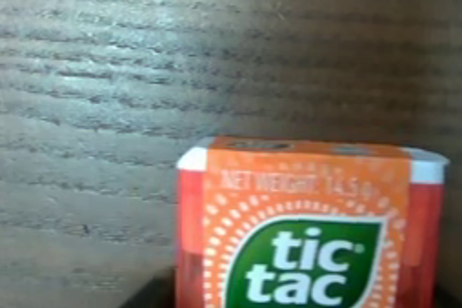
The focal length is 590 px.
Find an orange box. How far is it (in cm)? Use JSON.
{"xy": [308, 217], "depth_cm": 7.4}
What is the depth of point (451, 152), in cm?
9.8
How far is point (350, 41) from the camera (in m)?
0.096
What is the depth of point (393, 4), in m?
0.096
